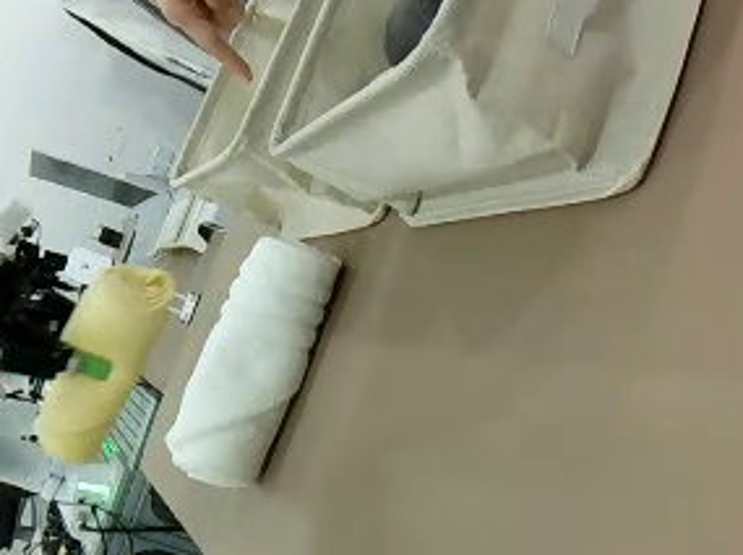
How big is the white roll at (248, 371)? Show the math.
True size ≈ 20.9 cm
Edges: (198, 480), (306, 246)
Size in the image = sqrt((306 - 198)^2 + (480 - 246)^2) = 258 px
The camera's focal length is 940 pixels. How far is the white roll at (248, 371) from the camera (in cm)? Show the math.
Depth = focal length * true size / size in the image = 940 * 20.9 / 258 = 76.1 cm
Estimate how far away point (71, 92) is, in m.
4.47
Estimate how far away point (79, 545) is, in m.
2.28
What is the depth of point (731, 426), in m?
0.33
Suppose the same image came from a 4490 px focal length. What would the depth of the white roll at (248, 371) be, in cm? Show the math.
Depth = focal length * true size / size in the image = 4490 * 20.9 / 258 = 363.7 cm
